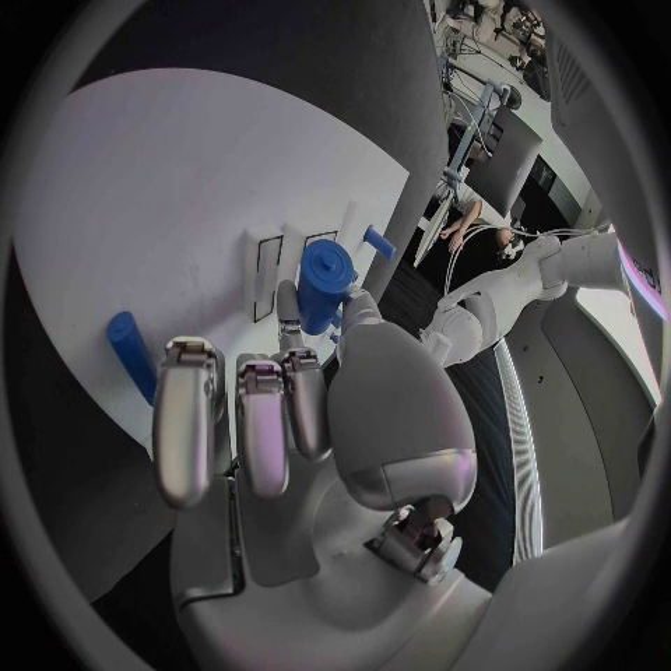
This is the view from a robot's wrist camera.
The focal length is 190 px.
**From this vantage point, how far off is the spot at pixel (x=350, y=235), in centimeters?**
18.8 centimeters

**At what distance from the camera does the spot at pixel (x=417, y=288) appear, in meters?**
2.043 meters

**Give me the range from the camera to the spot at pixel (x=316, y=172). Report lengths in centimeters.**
11.1 centimeters

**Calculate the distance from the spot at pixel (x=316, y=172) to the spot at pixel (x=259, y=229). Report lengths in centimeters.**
5.2 centimeters

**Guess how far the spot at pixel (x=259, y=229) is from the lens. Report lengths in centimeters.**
10.0 centimeters

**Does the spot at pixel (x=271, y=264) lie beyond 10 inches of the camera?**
no

